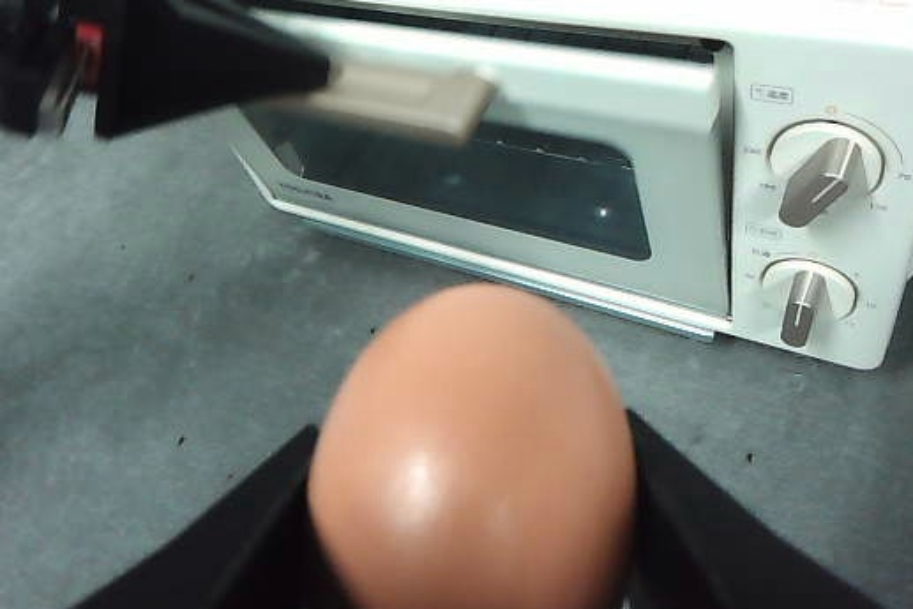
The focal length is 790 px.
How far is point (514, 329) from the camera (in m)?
0.100
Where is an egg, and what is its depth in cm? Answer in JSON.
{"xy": [474, 482], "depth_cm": 8.5}
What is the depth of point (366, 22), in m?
0.324
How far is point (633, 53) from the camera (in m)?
0.284
